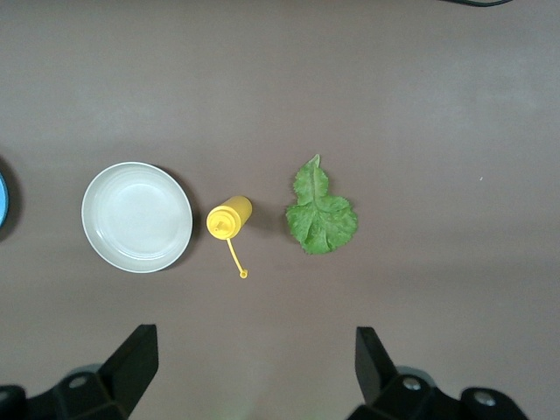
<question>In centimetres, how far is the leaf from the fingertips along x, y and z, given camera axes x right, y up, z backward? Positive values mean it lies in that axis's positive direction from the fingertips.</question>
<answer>(7.8, 4.3, -41.8)</answer>
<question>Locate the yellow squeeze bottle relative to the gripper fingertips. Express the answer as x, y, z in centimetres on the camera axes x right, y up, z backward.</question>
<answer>(-6.3, 5.0, -28.5)</answer>
